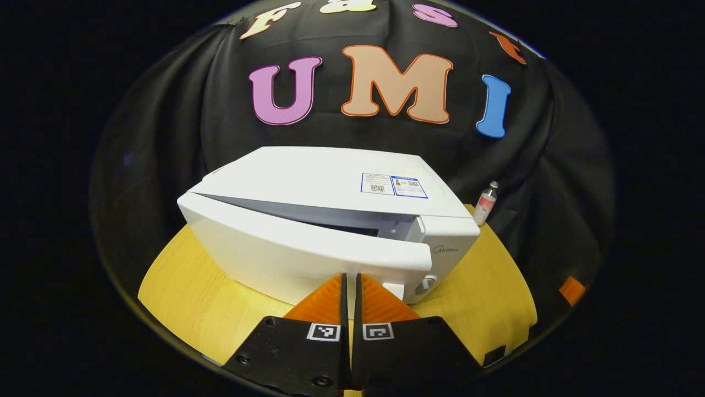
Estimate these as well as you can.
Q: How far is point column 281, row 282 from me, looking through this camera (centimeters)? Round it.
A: 19
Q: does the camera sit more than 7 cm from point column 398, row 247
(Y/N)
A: Y
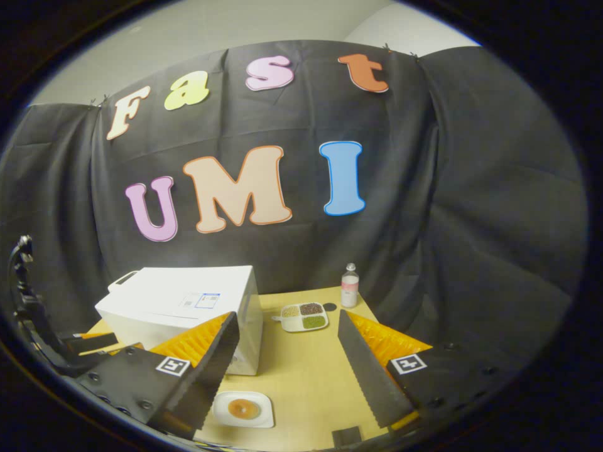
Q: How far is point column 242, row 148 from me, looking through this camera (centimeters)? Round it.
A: 63
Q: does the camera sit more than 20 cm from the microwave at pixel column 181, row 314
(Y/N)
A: Y
